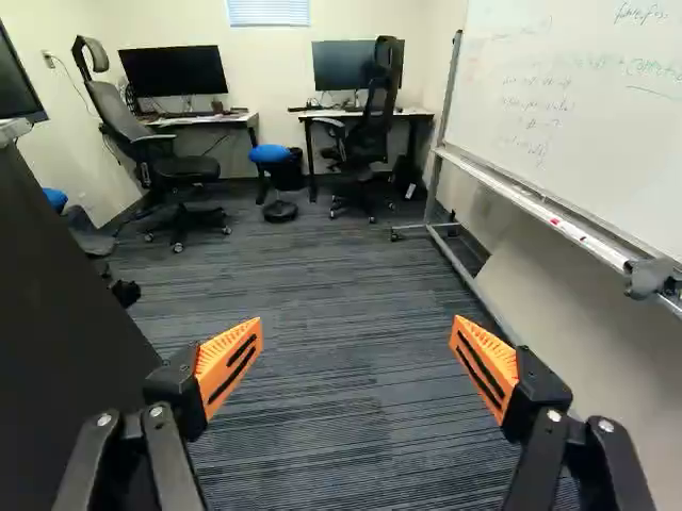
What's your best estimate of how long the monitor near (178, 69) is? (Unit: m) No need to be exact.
approx. 0.8 m
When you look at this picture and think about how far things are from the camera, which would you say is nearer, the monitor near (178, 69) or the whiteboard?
the whiteboard
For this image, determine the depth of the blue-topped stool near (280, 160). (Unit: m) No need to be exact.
approx. 2.0 m
